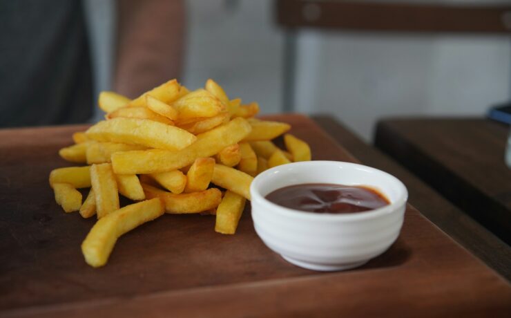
[request] distance camera the pile of french fries at pixel <168, 160>
[reply] 49.3 centimetres.
[request] Kindly provide the distance between the bowl rim at pixel <327, 216> and the white ceramic bowl at pixel <327, 227>.
[reply] 0.6 centimetres.
[request] Going by depth from the camera, is the bowl rim at pixel <327, 216> the nearer one relative to the crispy fry at pixel <184, 155>?
[reply] Yes.
[request] How far is it from the crispy fry at pixel <184, 155> over to the ketchup at pixel <328, 198>?
[reply] 8.9 centimetres.
